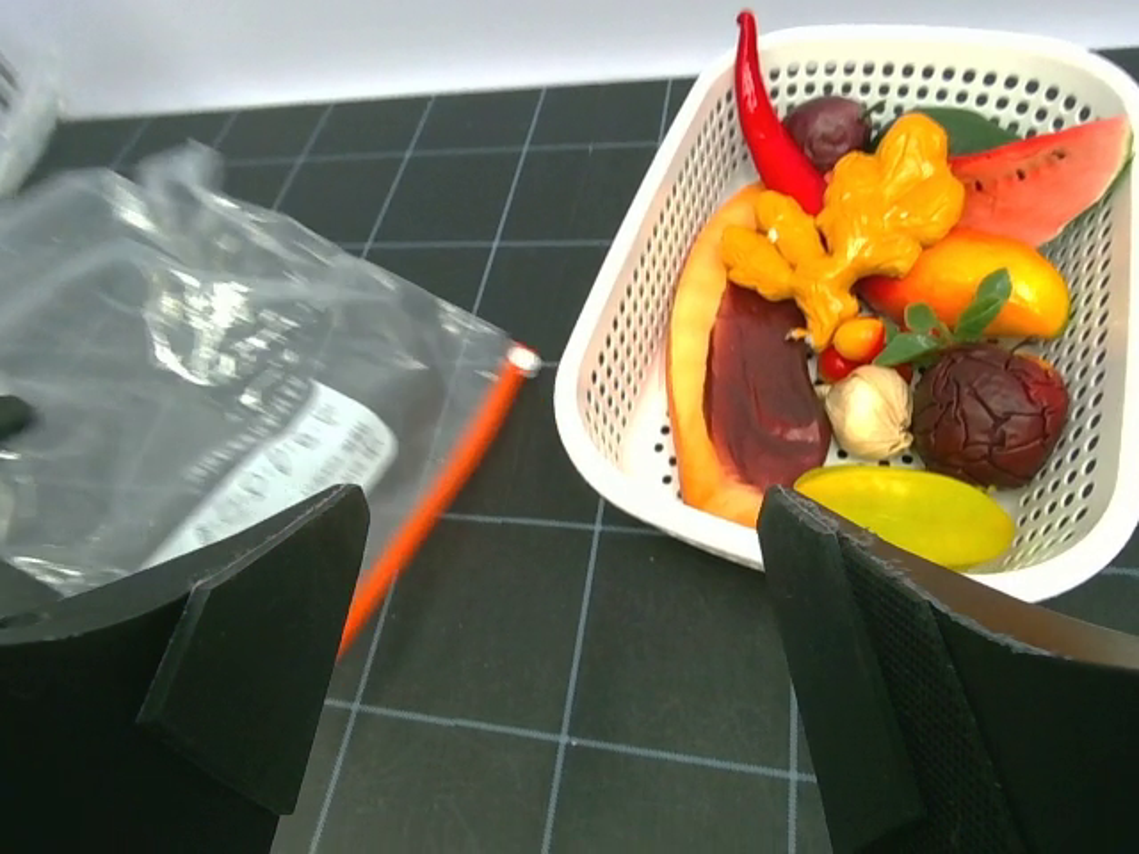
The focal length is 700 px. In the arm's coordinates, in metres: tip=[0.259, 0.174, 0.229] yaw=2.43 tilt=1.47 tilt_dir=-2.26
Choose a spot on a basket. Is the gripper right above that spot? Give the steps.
Basket: pixel (1038, 84)
Spot straight below the gripper: (662, 718)
Gap right in the picture: about 0.252 m
Gap up in the picture: about 0.328 m
Picture right, in the arm's axes = (cos(yaw), sin(yaw)) = (cos(2.43), sin(2.43)) = (-0.757, 0.653)
Picture up, in the arm's axes = (-sin(yaw), cos(yaw)) = (-0.653, -0.757)
Move = gap right * picture right + gap up * picture up = 0.252 * (-0.757, 0.653) + 0.328 * (-0.653, -0.757) = (-0.405, -0.084) m
New position = tip + move = (0.259, 0.174) + (-0.405, -0.084) = (-0.146, 0.090) m
Distance to move = sqrt((-0.405)^2 + (-0.084)^2) = 0.414 m
Lined up (within 0.02 m)? 0.414 >= 0.02, so no
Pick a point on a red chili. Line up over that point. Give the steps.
Red chili: pixel (785, 168)
Spot straight below the gripper: (662, 718)
Gap right in the picture: about 0.101 m
Gap up in the picture: about 0.290 m
Picture right, in the arm's axes = (cos(yaw), sin(yaw)) = (cos(2.43), sin(2.43)) = (-0.757, 0.653)
Picture up, in the arm's axes = (-sin(yaw), cos(yaw)) = (-0.653, -0.757)
Move = gap right * picture right + gap up * picture up = 0.101 * (-0.757, 0.653) + 0.290 * (-0.653, -0.757) = (-0.266, -0.154) m
New position = tip + move = (0.259, 0.174) + (-0.266, -0.154) = (-0.007, 0.020) m
Distance to move = sqrt((-0.266)^2 + (-0.154)^2) = 0.307 m
Already lined up (within 0.02 m)? 0.307 >= 0.02, so no
